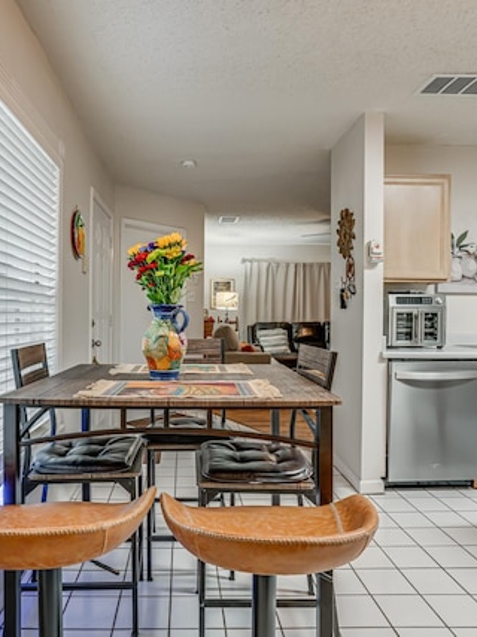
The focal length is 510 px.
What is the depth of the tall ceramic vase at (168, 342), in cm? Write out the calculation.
Edge pixels: (169, 304), (159, 379)
True size ≈ 27.5 cm
Size in the image = √((169 - 159)² + (379 - 304)²) = 76 px
Depth = focal length × true size / size in the image = 510 × 27.5 / 76 = 184.5 cm
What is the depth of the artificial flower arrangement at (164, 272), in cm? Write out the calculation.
Edge pixels: (141, 243), (179, 304)
True size ≈ 25.4 cm
Size in the image = √((179 - 141)² + (304 - 243)²) = 72 px
Depth = focal length × true size / size in the image = 510 × 25.4 / 72 = 179.9 cm
